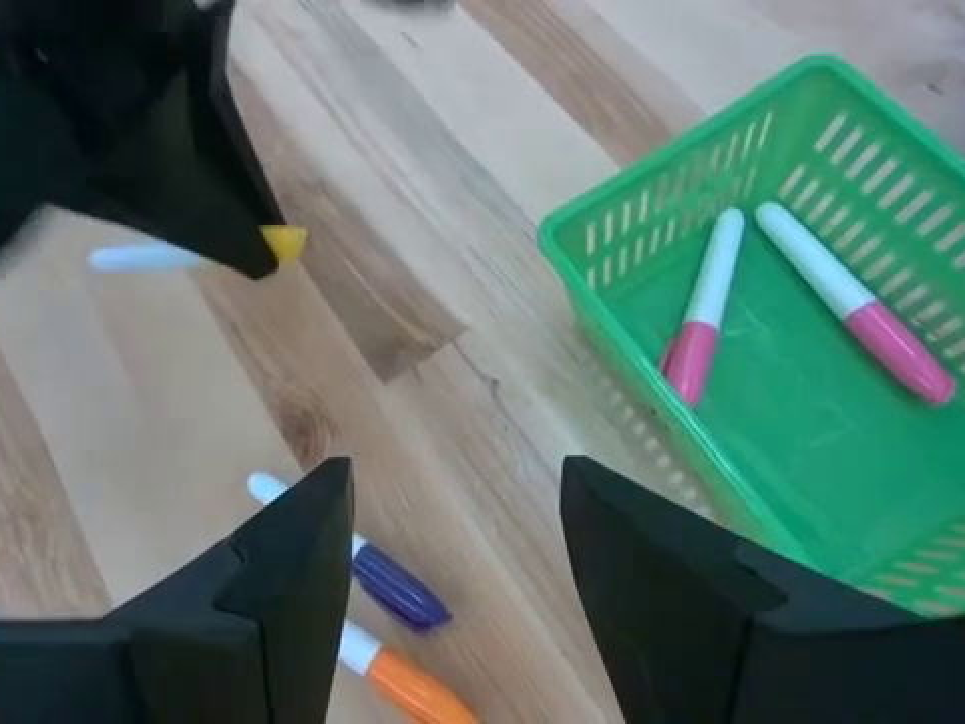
Is the green tray located at column 656, row 192 sitting left or right of the fingertips?
=> right
Is the purple-capped marker located at column 391, row 580 sitting left or right of the fingertips?
=> left
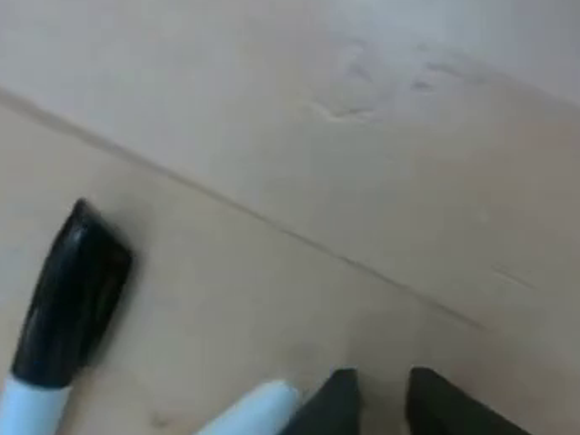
Is the black-capped marker located at column 44, row 375 sitting left or right of the fingertips?
=> left
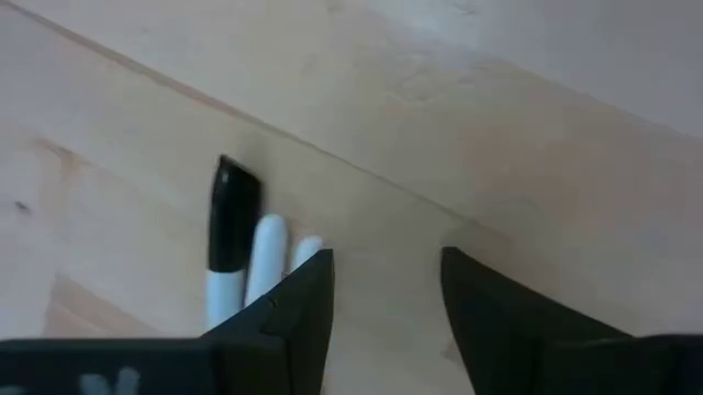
Is the black-capped marker located at column 230, row 229 sitting left or right of the fingertips?
=> left
